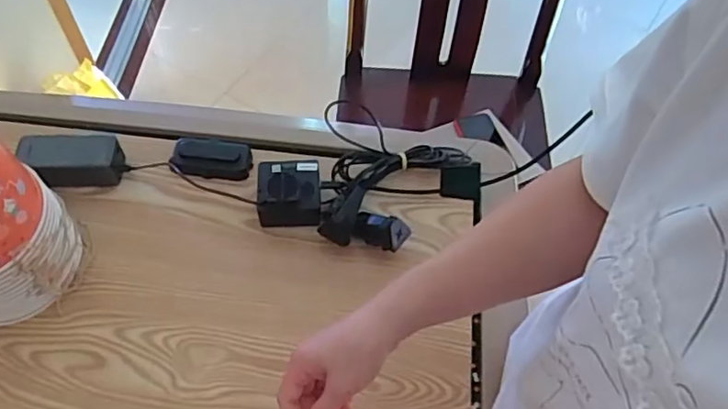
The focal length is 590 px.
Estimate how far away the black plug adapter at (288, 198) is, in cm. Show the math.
Opposite edges: (288, 160), (288, 227)
Actual size ≈ 8.4 cm
Size in the image = 227 − 160 = 67 px
Distance = focal length × actual size ÷ size in the image = 590 × 8.4 ÷ 67 = 74.0 cm
